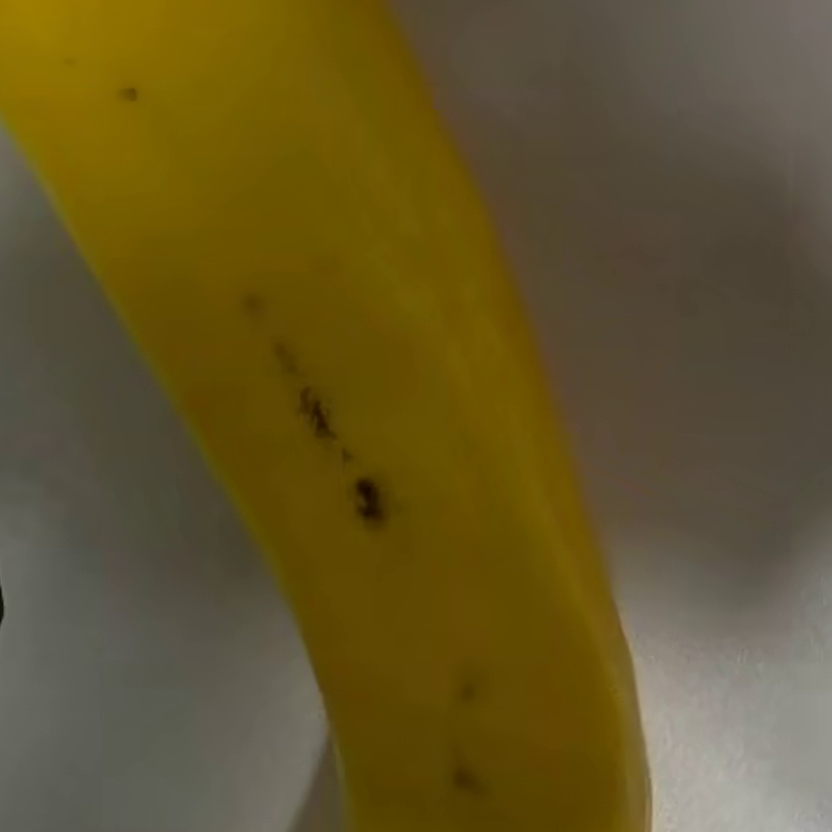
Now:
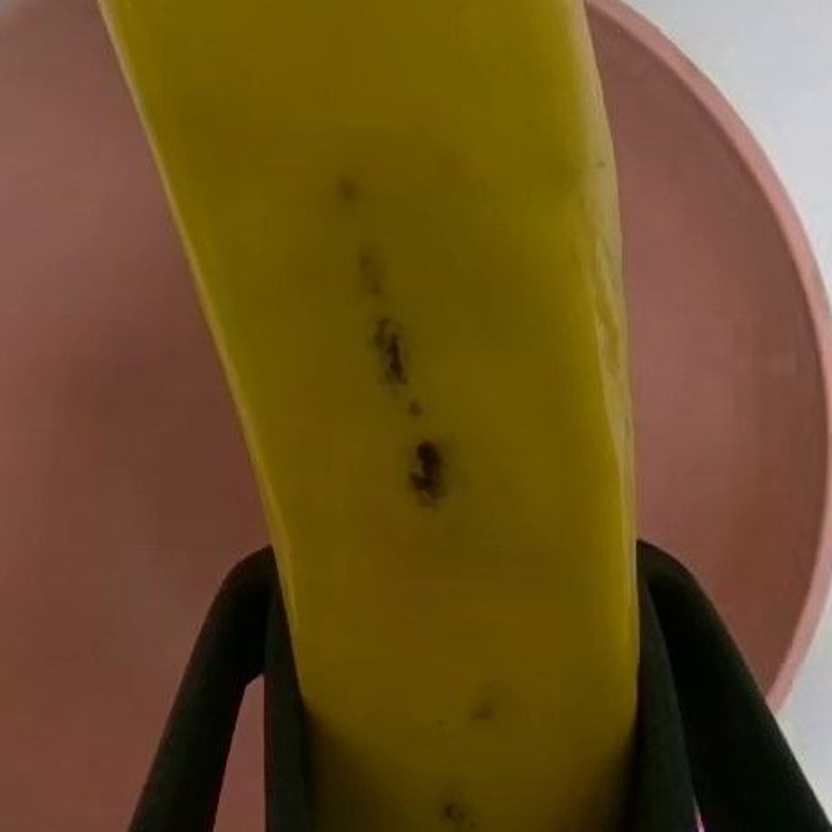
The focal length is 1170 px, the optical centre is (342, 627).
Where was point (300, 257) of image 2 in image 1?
moved
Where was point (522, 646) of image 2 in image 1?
moved
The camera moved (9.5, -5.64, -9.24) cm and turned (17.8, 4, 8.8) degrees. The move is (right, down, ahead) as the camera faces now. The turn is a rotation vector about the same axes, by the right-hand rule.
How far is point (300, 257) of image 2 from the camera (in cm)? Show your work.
Match in image 1: it moved, so can't triangulate
Depth by eye ≈ 8.1 cm
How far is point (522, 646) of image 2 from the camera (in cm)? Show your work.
Match in image 1: it moved, so can't triangulate
Depth by eye ≈ 9.2 cm
